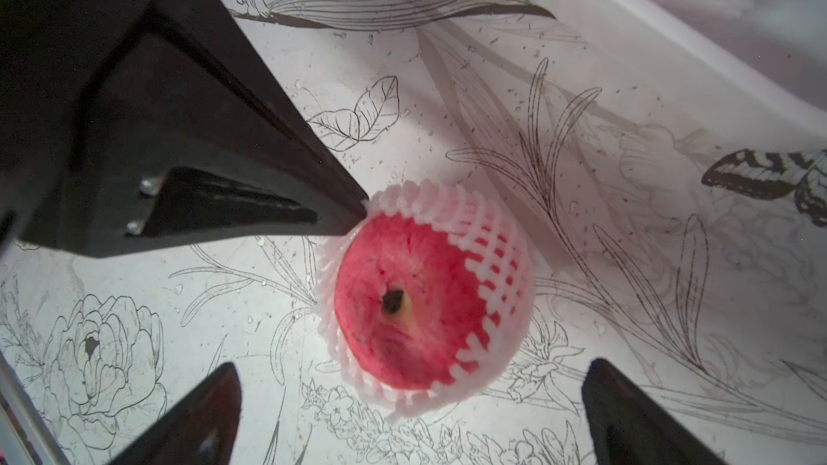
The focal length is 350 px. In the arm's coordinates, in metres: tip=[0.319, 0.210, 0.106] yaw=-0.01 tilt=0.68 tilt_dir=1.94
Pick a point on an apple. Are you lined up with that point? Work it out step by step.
Apple: pixel (406, 309)
Going straight down, the gripper lands at: (431, 361)
Error right in the picture ≈ -0.008 m
Error up in the picture ≈ 0.015 m
Picture right, in the arm's axes = (cos(yaw), sin(yaw)) = (cos(-0.01), sin(-0.01)) = (1.000, -0.010)
Picture up, in the arm's axes = (-sin(yaw), cos(yaw)) = (0.010, 1.000)
Move = error right · picture right + error up · picture up = -0.008 · (1.000, -0.010) + 0.015 · (0.010, 1.000) = (-0.008, 0.015) m
Goal = tip + move = (0.319, 0.210) + (-0.008, 0.015) = (0.311, 0.225) m
Length of the move = √((-0.008)² + 0.015²) = 0.017 m
Lined up (within 0.02 m)? 0.017 < 0.02, so yes
